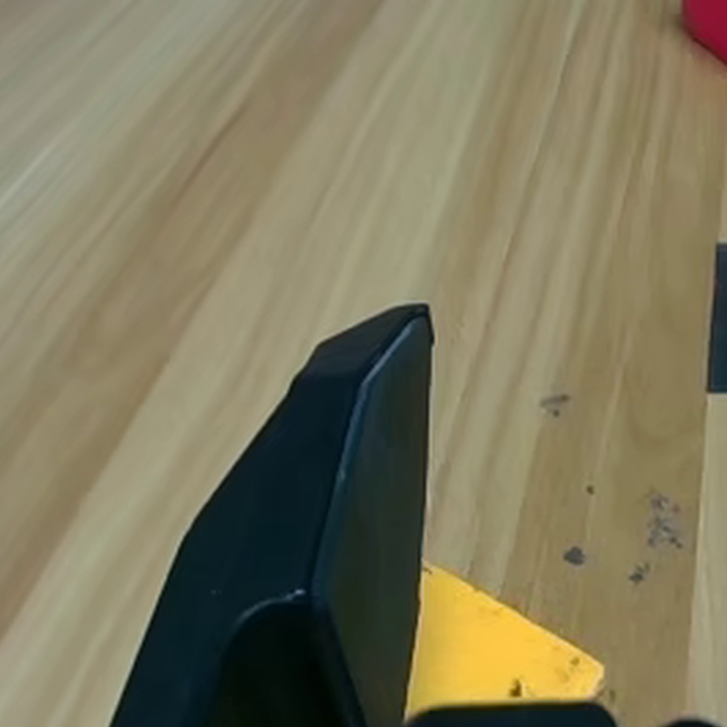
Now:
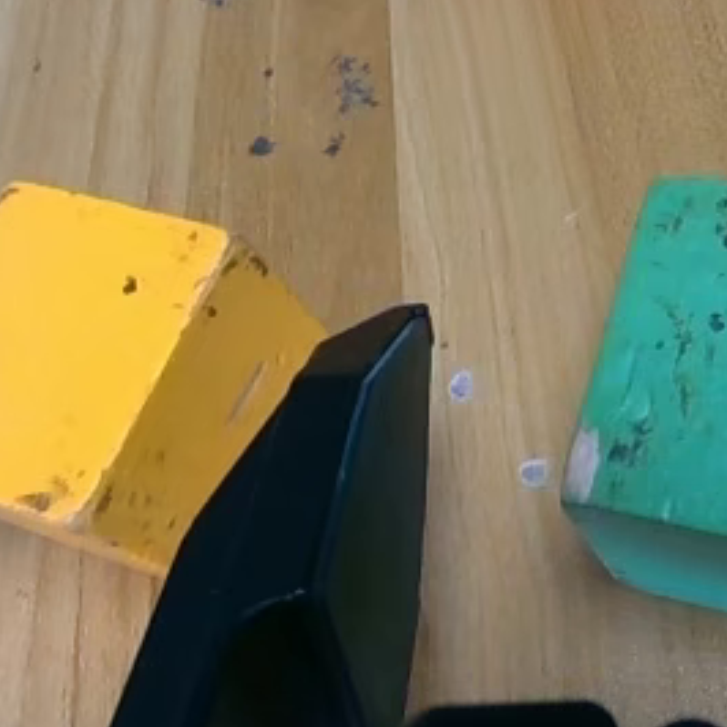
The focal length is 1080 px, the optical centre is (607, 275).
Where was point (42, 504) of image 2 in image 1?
out of view
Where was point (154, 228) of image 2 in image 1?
[541, 646]
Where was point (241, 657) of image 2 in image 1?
on the gripper
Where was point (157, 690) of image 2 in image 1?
on the gripper
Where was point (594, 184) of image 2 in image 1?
out of view
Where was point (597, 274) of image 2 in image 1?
out of view
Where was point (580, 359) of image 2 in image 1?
out of view
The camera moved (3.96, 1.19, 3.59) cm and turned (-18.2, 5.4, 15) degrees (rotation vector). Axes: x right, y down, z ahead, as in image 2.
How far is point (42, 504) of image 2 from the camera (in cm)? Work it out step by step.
Match in image 1: out of view, so can't triangulate
Estimated depth ≈ 11.9 cm
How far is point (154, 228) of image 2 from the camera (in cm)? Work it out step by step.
Match in image 1: (541, 646)
Lens distortion: small
With the camera's turn undone = (541, 646) rotated by (18.2, -5.4, -15) degrees = (495, 311)
Disparity in x = 495 − 154 = 341 px
Pixels from centre = 495 − 607 = -112 px
Depth = (focal length × move right − pixels from centre × move ahead) ÷ disparity = (1080 × 3.96 − (-112) × 3.59) ÷ 341 = (4276.8 − (-402.08)) ÷ 341 = 4678.88 ÷ 341 = 13.7 cm
